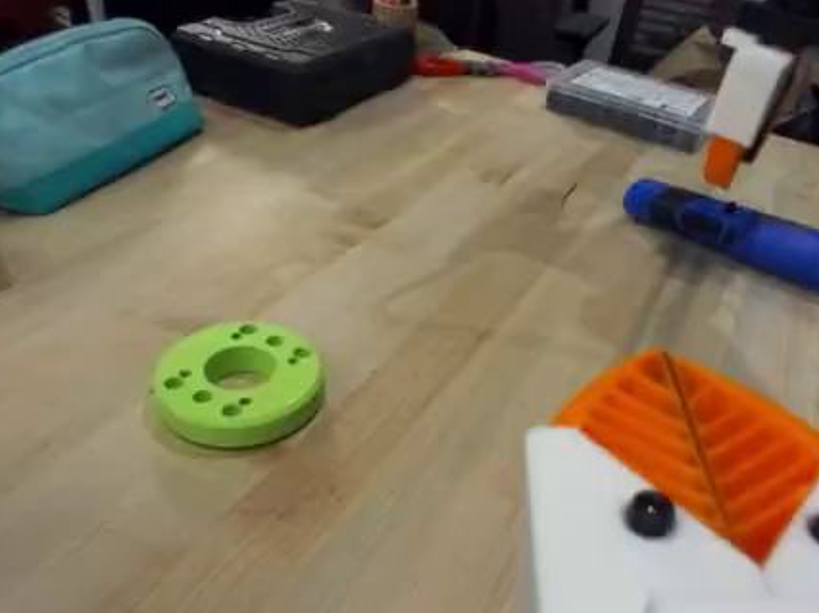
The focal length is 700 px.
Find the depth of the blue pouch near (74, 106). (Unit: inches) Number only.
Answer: 21.0
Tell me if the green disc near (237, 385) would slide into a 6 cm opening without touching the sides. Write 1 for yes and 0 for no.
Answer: 0
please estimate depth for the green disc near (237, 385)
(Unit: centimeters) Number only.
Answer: 40.0
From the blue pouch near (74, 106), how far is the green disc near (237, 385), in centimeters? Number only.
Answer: 30.1
